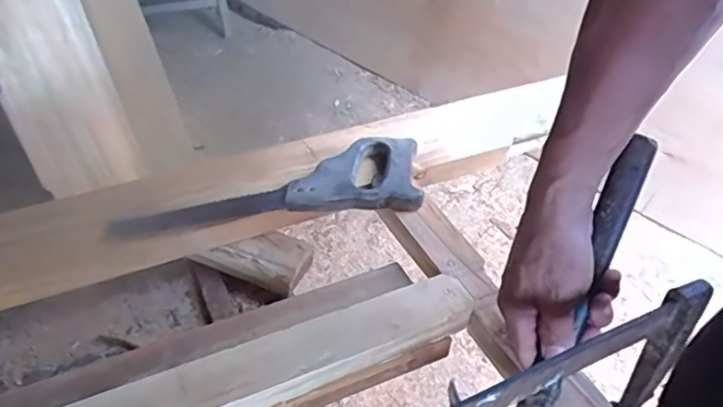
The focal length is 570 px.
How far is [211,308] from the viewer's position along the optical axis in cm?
59.7

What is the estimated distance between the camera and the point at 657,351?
16.19 inches

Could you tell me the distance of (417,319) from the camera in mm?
520

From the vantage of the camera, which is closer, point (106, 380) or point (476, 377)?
point (106, 380)

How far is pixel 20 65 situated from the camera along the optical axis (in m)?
1.079

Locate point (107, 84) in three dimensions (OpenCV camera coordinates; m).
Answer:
(-0.525, -0.245, 1.159)

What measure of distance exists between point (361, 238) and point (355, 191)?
710mm

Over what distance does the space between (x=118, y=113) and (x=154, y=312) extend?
30.97 inches

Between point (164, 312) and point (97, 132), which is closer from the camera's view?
point (164, 312)

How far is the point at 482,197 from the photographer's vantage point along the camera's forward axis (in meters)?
1.420

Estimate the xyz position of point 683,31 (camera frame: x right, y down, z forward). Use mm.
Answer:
(207, -110, 384)

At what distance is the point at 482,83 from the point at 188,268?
1.013 meters

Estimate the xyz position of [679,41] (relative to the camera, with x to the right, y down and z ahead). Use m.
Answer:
(0.206, -0.104, 0.387)

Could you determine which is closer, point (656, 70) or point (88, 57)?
point (656, 70)

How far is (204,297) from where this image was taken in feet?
2.029

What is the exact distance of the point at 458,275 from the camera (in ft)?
1.848

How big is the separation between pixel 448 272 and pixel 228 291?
0.249 meters

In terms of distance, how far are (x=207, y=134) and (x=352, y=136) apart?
940 mm

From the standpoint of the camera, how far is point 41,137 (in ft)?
3.686

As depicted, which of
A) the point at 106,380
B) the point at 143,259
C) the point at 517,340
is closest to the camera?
the point at 517,340

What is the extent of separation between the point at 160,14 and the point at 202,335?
1759 millimetres

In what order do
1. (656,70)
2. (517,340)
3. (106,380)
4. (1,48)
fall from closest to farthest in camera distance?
(656,70)
(517,340)
(106,380)
(1,48)

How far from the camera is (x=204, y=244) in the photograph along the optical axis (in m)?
0.608
